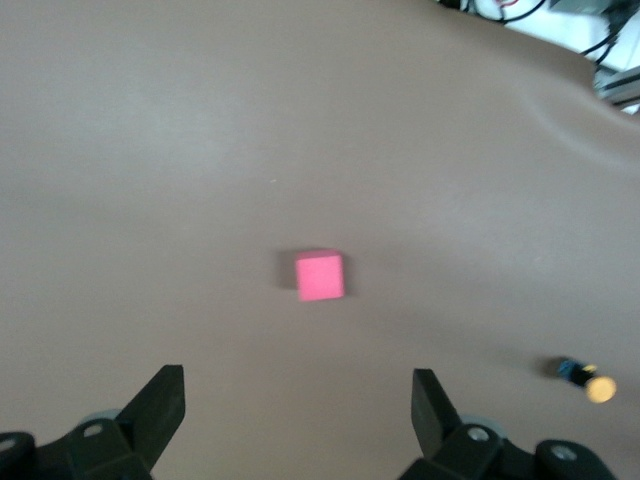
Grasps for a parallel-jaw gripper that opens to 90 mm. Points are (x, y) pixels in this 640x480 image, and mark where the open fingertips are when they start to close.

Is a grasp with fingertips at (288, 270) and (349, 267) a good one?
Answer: Yes

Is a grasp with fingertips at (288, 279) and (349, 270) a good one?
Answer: Yes

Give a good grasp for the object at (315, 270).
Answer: [[291, 276], [346, 270]]

